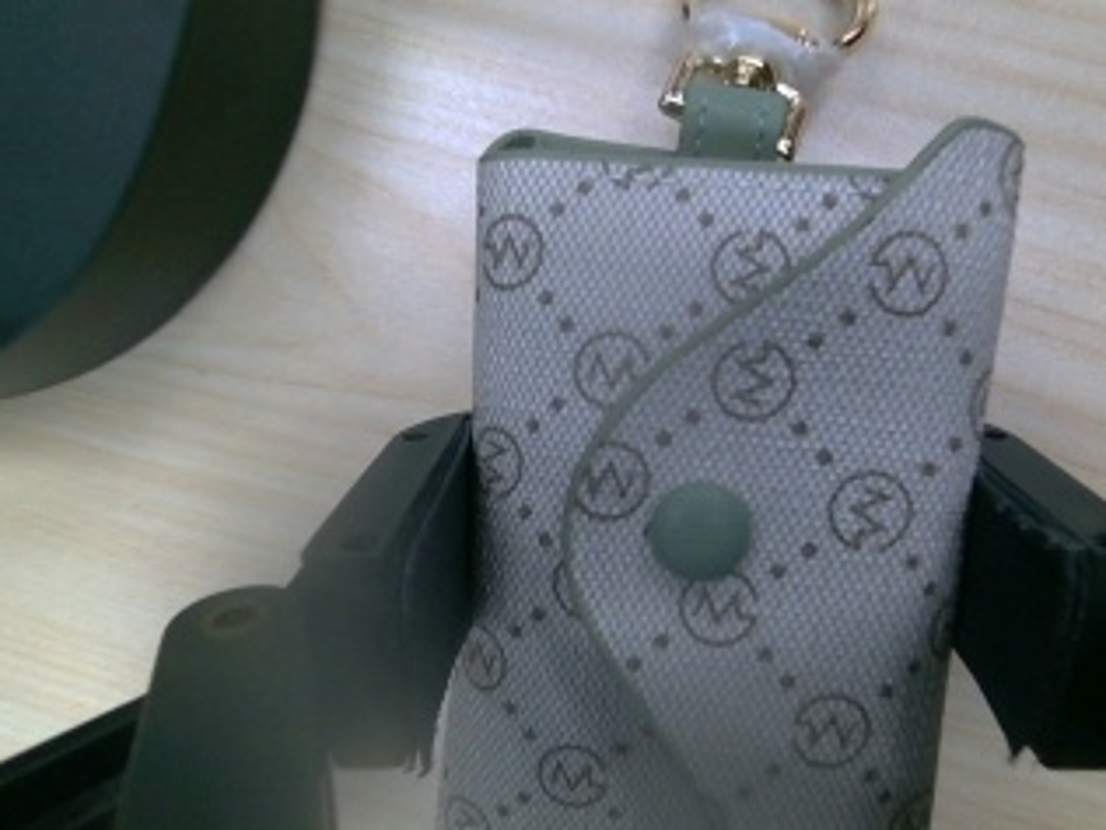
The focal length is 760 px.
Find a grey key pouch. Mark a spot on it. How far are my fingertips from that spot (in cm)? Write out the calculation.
Where the fingertips would meet: at (685, 464), depth ≈ 11.2 cm
Grey key pouch: at (726, 509), depth ≈ 7.8 cm
Forward = object depth - fingertip depth = 7.8 - 11.2 = -3.4 cm
Right of the fingertips ≈ 0.2 cm
Down from the fingertips ≈ 0.3 cm
Distance = √(forward² + right² + down²) = √((-3.4)² + 0.2² + 0.3²) = 3.4 cm
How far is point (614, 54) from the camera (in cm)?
12.1
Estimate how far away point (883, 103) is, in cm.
12.0
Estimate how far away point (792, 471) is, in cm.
7.8
